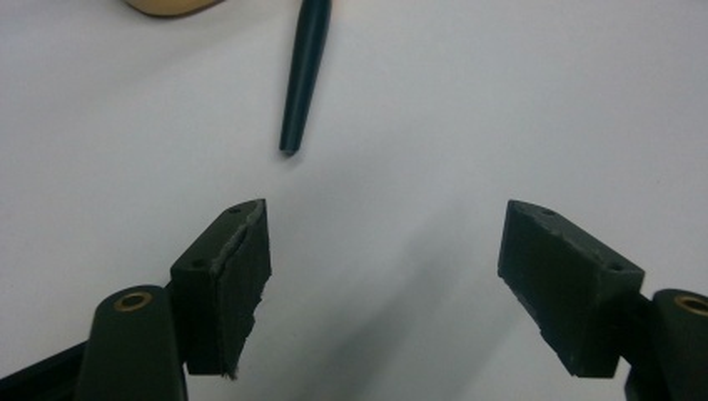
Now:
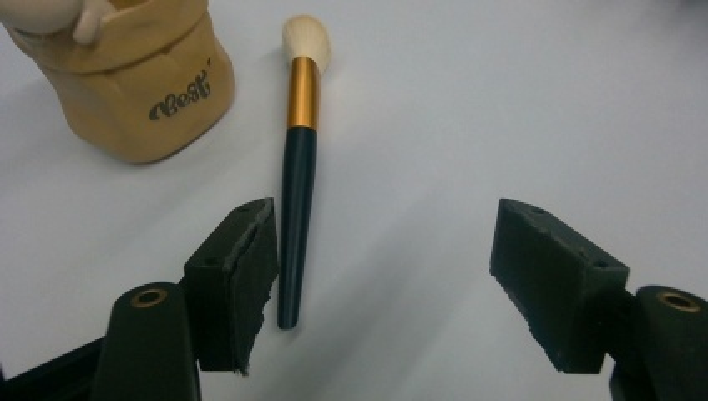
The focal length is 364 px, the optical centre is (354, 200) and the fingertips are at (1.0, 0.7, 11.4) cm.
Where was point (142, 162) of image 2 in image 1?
[161, 13]
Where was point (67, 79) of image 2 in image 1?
out of view
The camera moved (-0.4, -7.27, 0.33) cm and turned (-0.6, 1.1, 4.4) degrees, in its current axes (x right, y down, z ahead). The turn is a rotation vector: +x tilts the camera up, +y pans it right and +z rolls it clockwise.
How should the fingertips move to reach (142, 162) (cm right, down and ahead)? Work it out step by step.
Same point in image 1: (161, 13)
Lens distortion: small
With the camera's turn undone = (161, 13) rotated by (0.6, -1.1, -4.4) degrees = (137, 22)
Disparity in y = 22 − 162 = -140 px
Pixels from centre = 22 − 200 = -178 px
Depth = (focal length × move down − pixels from centre × move ahead) / disparity = (364 × (-7.27) − (-178) × 0.33) / (-140) = (-2646.28 − (-58.74)) / (-140) = -2587.54 / (-140) = 18.5 cm
Right of the camera = (x − centre x) × depth / focal length = (142 − 354) × 18.5 / 364 = -10.8 cm
Down from the camera = (y − centre y) × depth / focal length = (162 − 200) × 18.5 / 364 = -1.9 cm
From the fingertips = (right, down, depth) − fingertips = (-10.8, -1.9, 18.5) − (1.0, 0.7, 11.4) = (-11.8, -2.6, 7.1) cm
Between the fingers? no
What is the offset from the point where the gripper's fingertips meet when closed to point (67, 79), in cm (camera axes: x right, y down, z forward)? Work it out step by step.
Same point in image 1: out of view, so can't triangulate
Depth by eye ≈ 14.2 cm
Right of the camera = (x − centre x) × depth / focal length = (67 − 354) × 14.2 / 364 = -11.2 cm
Down from the camera = (y − centre y) × depth / focal length = (79 − 200) × 14.2 / 364 = -4.7 cm
From the fingertips = (right, down, depth) − fingertips = (-11.2, -4.7, 14.2) − (1.0, 0.7, 11.4) = (-12.2, -5.4, 2.8) cm
Between the fingers? no
